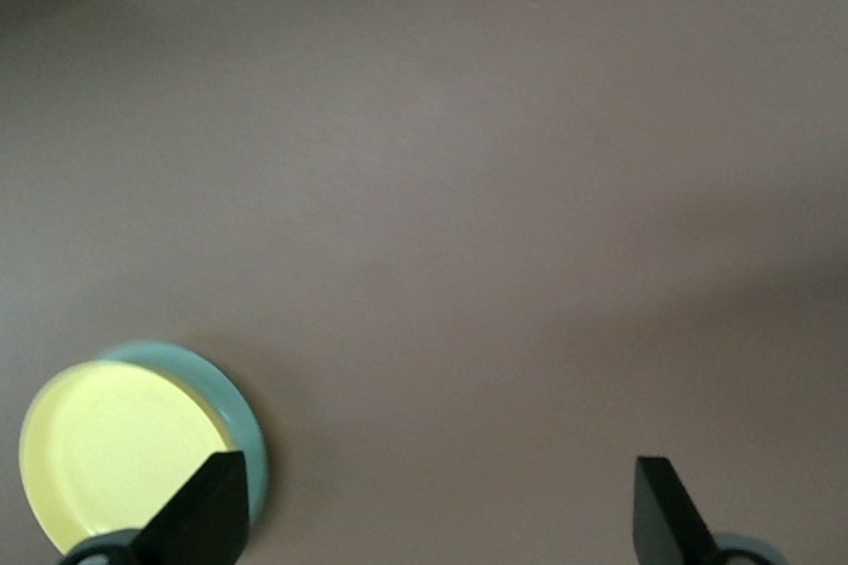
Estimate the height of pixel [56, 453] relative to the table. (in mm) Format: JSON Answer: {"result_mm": 45}
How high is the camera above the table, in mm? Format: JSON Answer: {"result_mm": 445}
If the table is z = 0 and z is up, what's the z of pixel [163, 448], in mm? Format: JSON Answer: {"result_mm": 36}
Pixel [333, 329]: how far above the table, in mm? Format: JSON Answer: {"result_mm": 0}
